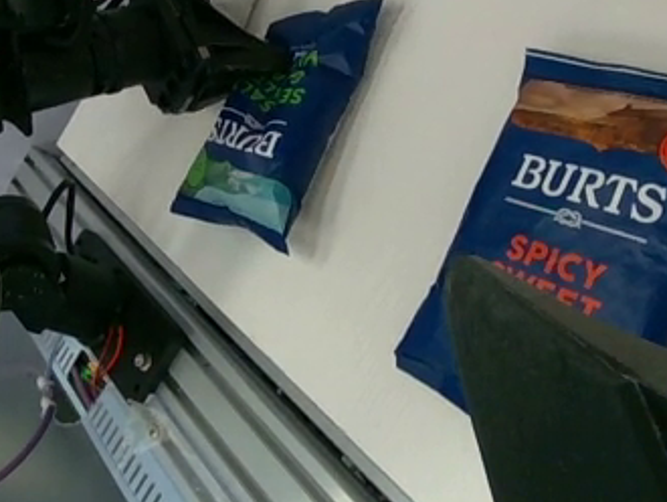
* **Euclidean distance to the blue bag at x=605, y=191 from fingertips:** 0.291 m
